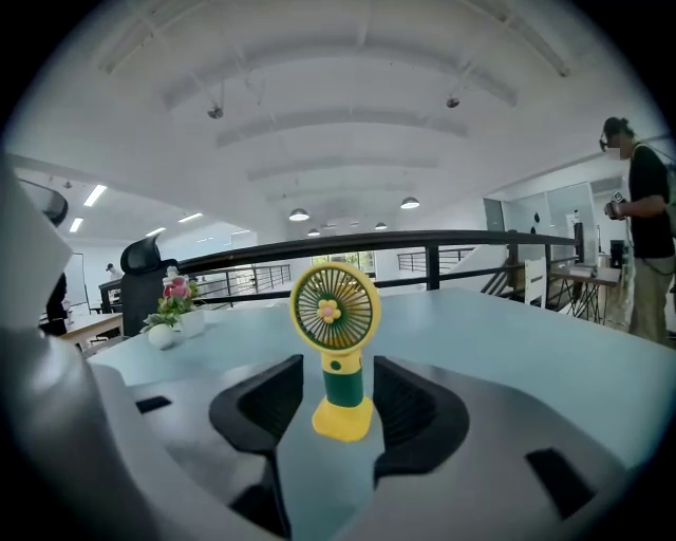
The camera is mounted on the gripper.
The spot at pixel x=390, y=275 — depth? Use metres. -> approximately 6.979 metres
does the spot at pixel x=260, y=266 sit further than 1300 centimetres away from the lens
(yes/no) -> no
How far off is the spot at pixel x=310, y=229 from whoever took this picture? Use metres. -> approximately 6.596 metres
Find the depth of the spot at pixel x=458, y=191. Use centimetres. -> approximately 347.2 centimetres
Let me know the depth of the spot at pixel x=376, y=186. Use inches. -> approximately 194.0 inches
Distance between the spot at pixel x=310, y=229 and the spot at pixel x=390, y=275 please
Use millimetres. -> approximately 4064 millimetres
